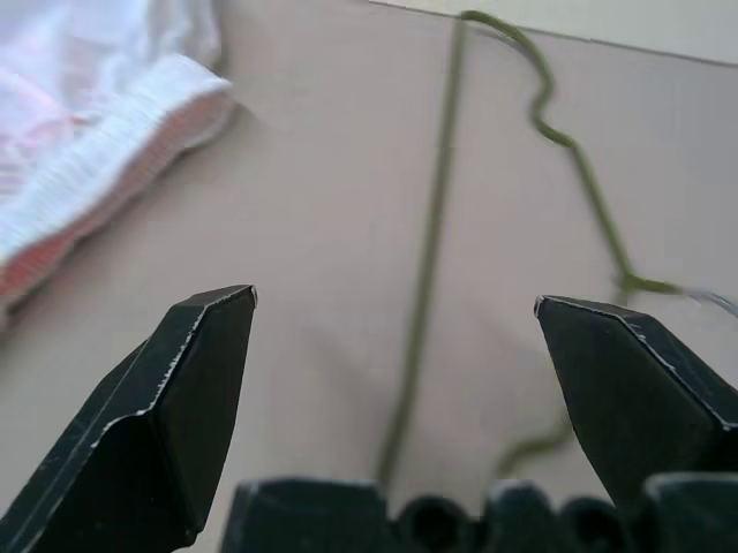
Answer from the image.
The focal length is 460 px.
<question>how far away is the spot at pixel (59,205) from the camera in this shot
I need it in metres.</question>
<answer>0.179 m</answer>
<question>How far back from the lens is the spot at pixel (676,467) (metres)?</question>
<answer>0.062 m</answer>
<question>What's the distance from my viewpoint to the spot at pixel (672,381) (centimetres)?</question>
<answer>6.2 cm</answer>
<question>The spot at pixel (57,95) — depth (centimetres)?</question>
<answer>21.0 cm</answer>
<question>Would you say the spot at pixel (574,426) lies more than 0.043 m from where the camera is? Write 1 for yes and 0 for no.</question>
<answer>1</answer>
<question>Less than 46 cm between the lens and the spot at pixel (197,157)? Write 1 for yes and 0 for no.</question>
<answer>1</answer>
